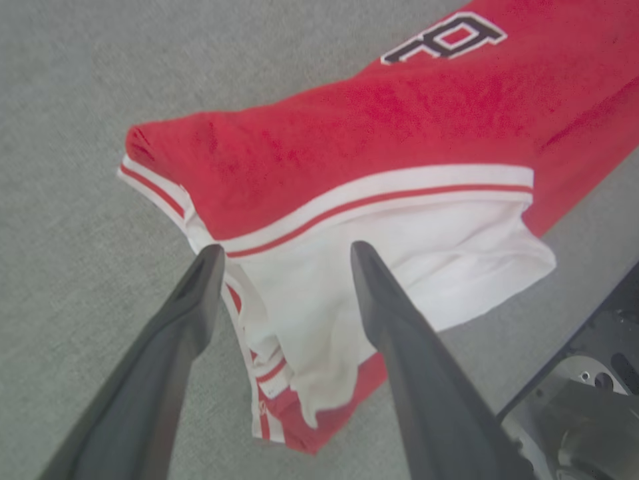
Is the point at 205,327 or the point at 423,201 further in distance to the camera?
the point at 423,201

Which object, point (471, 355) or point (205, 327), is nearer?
point (205, 327)

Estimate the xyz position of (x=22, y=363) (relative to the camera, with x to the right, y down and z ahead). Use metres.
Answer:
(-0.148, 0.062, 0.152)

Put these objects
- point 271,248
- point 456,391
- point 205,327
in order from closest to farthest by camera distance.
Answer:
1. point 456,391
2. point 205,327
3. point 271,248

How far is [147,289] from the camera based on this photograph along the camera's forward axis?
6.35 inches

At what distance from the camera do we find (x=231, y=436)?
160 mm

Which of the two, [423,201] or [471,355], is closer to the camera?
[423,201]

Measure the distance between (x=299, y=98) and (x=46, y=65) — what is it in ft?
0.51

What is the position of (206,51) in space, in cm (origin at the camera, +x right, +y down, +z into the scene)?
(-6.6, -11.1, 18.3)

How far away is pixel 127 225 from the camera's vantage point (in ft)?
0.54

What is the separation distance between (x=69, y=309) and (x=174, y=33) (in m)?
0.17

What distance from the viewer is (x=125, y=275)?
0.16m

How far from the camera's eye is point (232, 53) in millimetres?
184

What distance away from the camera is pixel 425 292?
0.16 metres

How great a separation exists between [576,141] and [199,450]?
26.7cm

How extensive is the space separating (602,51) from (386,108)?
15.5cm

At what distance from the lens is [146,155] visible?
0.15m

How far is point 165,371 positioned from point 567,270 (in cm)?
21.8

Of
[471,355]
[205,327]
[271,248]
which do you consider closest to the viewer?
[205,327]

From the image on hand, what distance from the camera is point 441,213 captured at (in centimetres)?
16.1

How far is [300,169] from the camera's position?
153mm

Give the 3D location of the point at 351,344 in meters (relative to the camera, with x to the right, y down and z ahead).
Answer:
(0.015, 0.047, 0.151)

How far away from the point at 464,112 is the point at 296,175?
95 mm
